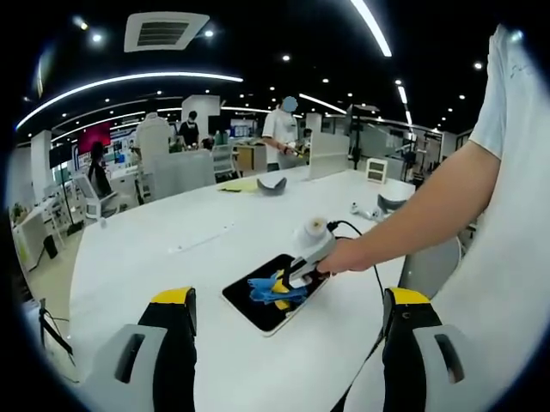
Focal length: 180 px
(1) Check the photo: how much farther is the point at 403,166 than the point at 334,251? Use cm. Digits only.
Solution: 395
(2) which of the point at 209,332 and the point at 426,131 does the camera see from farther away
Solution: point at 426,131
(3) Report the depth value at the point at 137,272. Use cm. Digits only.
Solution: 39
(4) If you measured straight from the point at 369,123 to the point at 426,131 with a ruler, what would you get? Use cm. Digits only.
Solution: 212
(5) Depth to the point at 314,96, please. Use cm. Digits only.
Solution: 510
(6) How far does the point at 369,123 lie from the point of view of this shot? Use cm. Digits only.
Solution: 524
